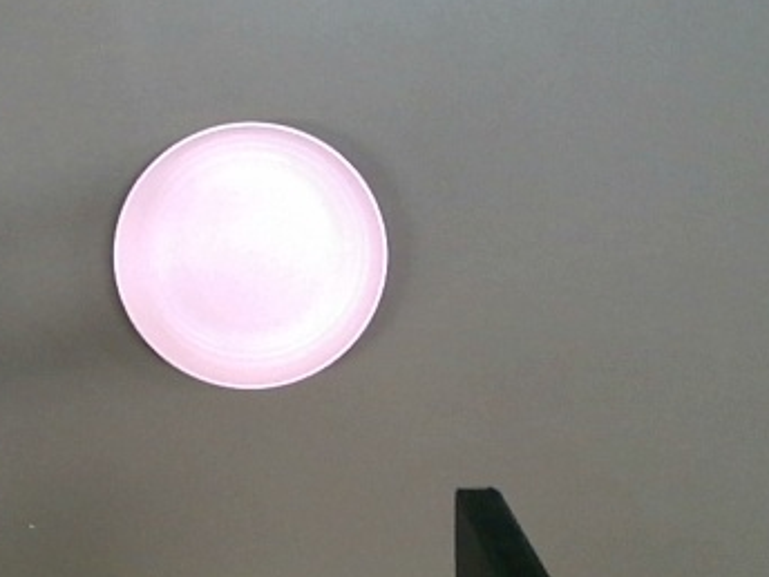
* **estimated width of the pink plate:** 0.196 metres
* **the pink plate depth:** 0.637 metres
